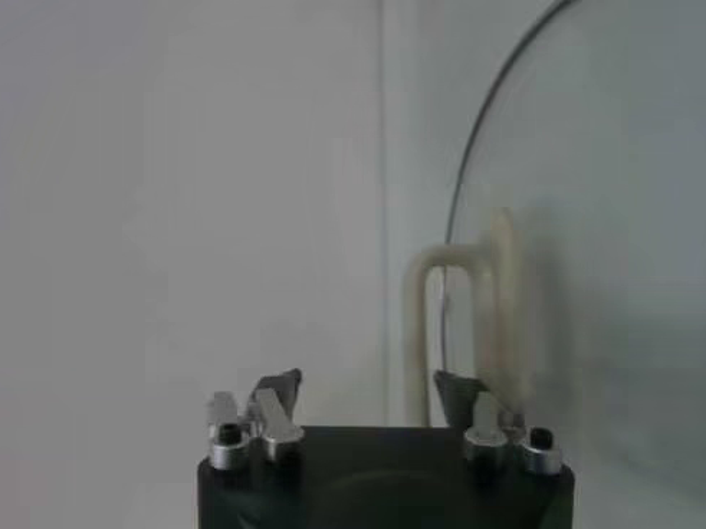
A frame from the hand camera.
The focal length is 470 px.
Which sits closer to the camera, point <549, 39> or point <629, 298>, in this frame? Closer: point <629, 298>
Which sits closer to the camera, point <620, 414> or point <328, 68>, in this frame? Closer: point <620, 414>
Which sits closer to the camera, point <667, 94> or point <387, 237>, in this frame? Closer: point <667, 94>
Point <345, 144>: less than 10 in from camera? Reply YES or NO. NO
